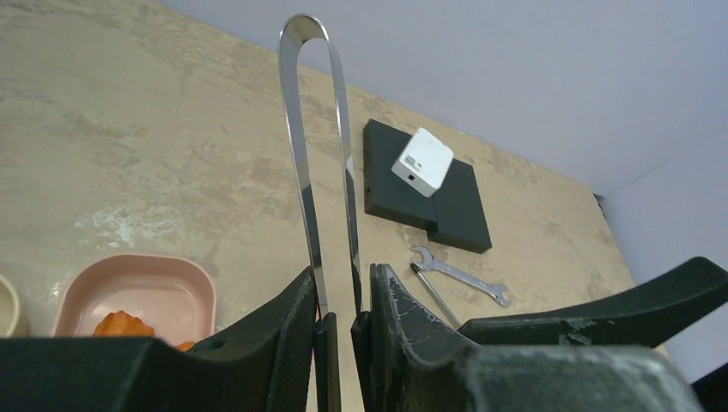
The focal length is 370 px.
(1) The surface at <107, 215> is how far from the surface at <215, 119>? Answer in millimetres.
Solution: It's about 170 millimetres.
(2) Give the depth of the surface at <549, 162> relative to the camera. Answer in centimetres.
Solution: I'd say 81.2 centimetres.
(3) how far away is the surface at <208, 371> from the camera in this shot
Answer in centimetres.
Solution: Maybe 4.2 centimetres.
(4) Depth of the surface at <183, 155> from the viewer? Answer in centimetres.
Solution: Maybe 40.2 centimetres.
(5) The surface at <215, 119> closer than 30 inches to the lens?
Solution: yes
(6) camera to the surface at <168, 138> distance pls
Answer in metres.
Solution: Maybe 0.404 metres.
